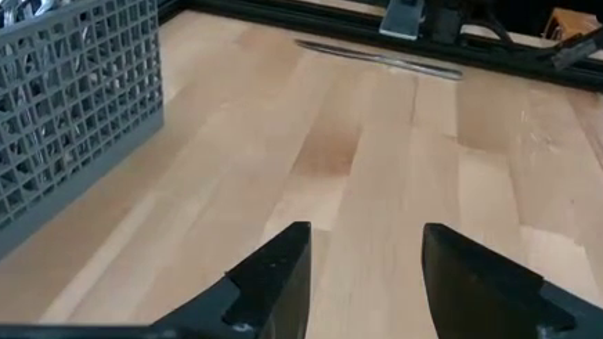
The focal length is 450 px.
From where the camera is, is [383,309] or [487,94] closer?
[383,309]

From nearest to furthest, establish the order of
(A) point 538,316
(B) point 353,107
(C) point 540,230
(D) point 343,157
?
(A) point 538,316, (C) point 540,230, (D) point 343,157, (B) point 353,107

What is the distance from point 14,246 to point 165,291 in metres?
0.101

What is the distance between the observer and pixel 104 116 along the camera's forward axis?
32.5cm

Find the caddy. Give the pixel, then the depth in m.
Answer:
[4,132], 0.248 m

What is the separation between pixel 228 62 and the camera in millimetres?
517

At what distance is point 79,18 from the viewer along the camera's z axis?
270mm

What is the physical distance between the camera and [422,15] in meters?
0.656

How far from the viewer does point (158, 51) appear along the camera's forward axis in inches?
14.32

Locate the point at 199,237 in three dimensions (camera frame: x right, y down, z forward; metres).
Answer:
(-0.069, 0.046, 0.306)

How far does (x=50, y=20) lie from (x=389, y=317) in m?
0.260

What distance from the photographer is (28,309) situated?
25.2cm

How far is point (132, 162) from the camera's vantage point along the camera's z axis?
0.360 metres

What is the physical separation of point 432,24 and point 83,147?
45.6 cm

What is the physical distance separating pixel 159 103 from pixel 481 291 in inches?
14.29

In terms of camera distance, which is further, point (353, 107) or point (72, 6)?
point (353, 107)

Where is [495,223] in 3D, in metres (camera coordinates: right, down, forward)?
(0.151, 0.042, 0.345)

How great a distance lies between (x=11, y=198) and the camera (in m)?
0.269
